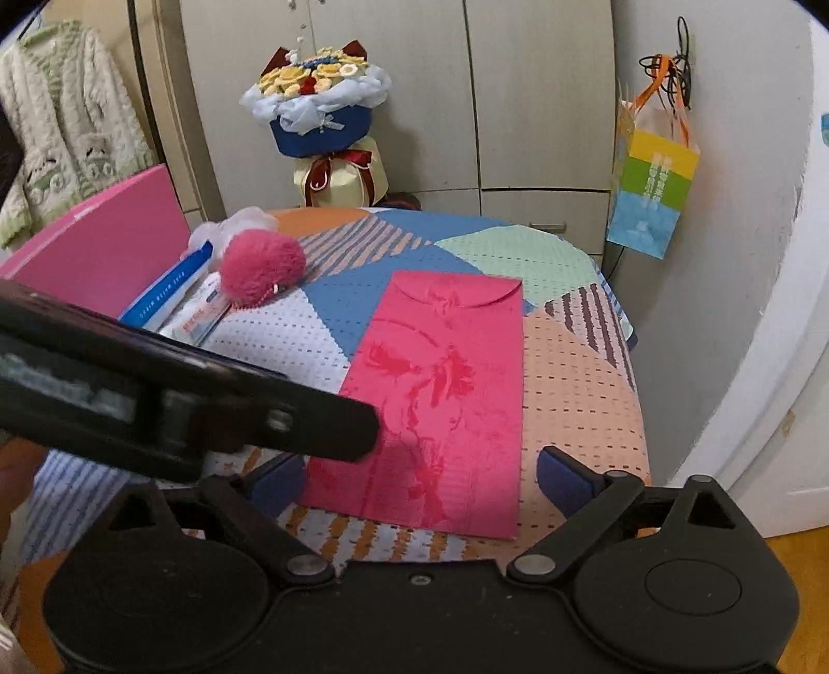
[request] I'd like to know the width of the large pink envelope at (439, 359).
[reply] About 0.09m.
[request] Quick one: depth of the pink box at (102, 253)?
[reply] About 0.22m.
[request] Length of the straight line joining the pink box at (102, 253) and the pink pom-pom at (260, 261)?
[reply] About 0.15m.
